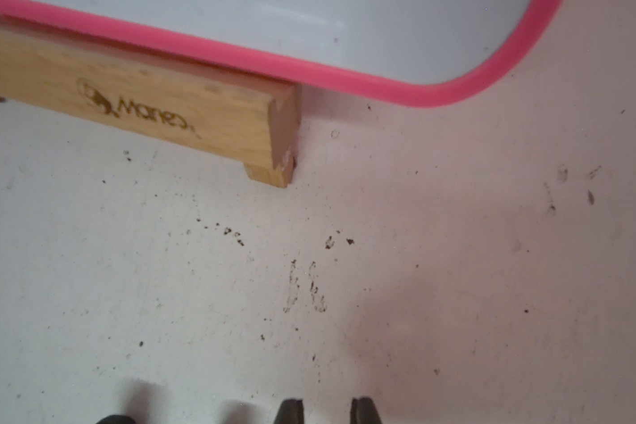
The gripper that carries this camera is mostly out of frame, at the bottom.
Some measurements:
For a straight-on approach to the wooden easel @ (x=151, y=104), what lateral and vertical repositioning does the gripper need first?
The offset is 59 mm left and 83 mm up.
how far away is the wooden easel @ (x=151, y=104) from the camera in this shot
Roughly 95 mm from the viewpoint.
